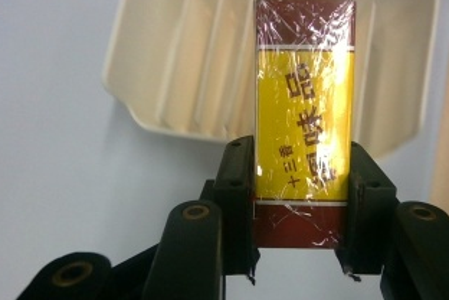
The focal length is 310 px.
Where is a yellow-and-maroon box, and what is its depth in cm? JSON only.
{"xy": [305, 26], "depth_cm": 8.4}
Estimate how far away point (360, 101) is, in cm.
30.5
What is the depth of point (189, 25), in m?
0.27
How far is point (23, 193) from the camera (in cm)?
32.3
